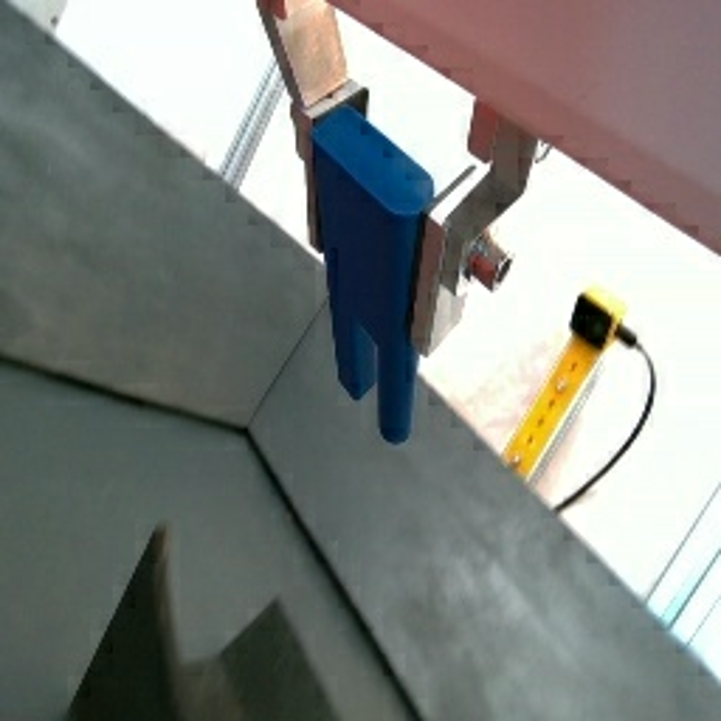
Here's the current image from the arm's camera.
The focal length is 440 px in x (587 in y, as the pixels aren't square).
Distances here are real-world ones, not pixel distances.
Pixel column 83, row 91 lies at a distance from pixel column 443, row 609 of about 0.45 m.
The camera sees pixel column 609, row 680 at a depth of 0.34 m.
Comparing pixel column 97, row 491 with pixel column 483, row 595, the object at greater depth is pixel column 483, row 595.
The picture puts pixel column 513, row 497 at a depth of 0.43 m.
The depth at pixel column 429, row 26 is 0.08 m.
Pixel column 83, row 91 appears at a camera distance of 0.37 m.
Pixel column 443, row 609 lies at roughly 0.37 m from the camera.
